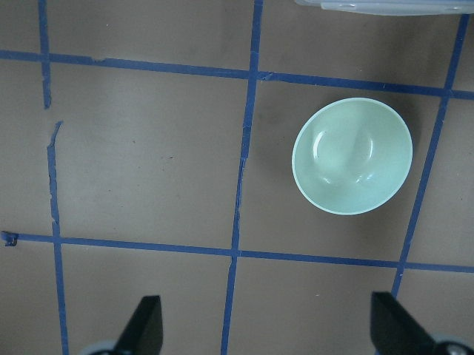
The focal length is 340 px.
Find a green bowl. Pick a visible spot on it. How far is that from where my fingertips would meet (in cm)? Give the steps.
Where the fingertips would meet: at (263, 301), depth ≈ 16.0 cm
Green bowl: at (351, 159), depth ≈ 44.0 cm
Forward = object depth - fingertip depth = 44.0 - 16.0 = 28.0 cm
Right of the fingertips ≈ 13.2 cm
Down from the fingertips ≈ -8.1 cm
Distance = sqrt(forward^2 + right^2 + down^2) = sqrt(28.0^2 + 13.2^2 + (-8.1)^2) = 32.0 cm
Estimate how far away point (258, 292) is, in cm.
50.3
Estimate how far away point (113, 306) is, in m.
0.510
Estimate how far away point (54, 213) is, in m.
0.466
